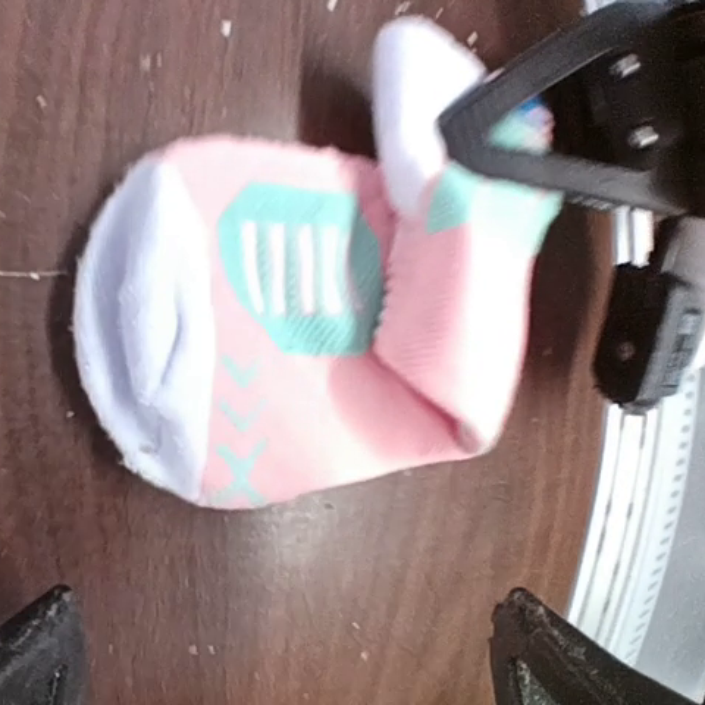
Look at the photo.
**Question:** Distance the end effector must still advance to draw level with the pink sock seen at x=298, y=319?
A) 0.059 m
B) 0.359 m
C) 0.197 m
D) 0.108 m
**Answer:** A)

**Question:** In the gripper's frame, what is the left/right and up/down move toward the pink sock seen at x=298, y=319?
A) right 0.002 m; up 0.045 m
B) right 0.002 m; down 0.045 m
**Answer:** A)

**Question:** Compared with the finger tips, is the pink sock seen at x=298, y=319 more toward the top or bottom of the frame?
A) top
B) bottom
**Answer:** A)

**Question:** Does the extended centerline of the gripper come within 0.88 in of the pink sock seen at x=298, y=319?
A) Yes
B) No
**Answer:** B)

